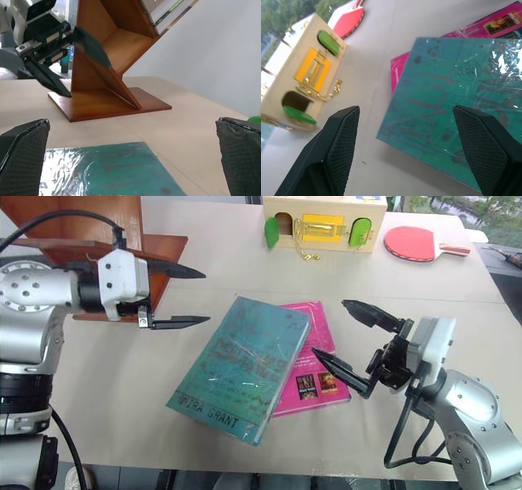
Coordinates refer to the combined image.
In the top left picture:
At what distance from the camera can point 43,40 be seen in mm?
284

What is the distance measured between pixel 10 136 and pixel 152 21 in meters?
0.443

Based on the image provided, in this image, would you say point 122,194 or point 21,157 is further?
point 122,194

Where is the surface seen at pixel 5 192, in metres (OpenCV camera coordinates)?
(-0.033, 0.025, 0.060)

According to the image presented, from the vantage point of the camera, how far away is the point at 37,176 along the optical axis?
84 mm

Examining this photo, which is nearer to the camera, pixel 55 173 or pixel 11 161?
pixel 11 161

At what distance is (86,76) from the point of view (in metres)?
0.606

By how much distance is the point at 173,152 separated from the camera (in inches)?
16.80

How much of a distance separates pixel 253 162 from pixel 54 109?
48.4 cm

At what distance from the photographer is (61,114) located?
0.494 meters

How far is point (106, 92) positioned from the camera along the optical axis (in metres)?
0.639

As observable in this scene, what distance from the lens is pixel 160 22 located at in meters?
0.487

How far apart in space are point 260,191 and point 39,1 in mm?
252

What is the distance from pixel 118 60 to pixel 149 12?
12.9 cm

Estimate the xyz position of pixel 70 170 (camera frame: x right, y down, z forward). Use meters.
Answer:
(-0.065, 0.078, 0.253)

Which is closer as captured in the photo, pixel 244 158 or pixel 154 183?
pixel 244 158

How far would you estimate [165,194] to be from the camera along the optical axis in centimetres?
23.5
